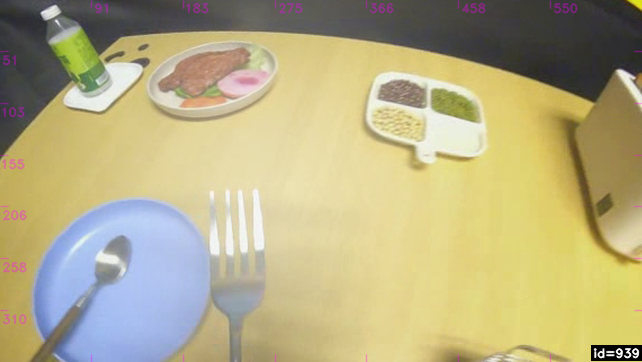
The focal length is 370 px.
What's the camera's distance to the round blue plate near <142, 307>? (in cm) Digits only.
30.1
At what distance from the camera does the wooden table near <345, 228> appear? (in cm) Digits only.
37.0
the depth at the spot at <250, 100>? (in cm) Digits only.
49.7
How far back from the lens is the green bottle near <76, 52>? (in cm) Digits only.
48.0
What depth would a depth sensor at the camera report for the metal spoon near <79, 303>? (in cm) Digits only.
28.6
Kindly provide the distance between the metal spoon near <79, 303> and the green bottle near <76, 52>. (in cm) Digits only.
46.7
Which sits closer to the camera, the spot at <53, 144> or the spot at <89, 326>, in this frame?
spot at <89, 326>
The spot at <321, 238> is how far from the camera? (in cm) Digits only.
36.4
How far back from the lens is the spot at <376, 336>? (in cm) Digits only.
29.5
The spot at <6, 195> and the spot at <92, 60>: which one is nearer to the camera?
spot at <6, 195>
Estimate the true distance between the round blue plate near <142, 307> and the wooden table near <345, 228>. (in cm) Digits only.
22.0
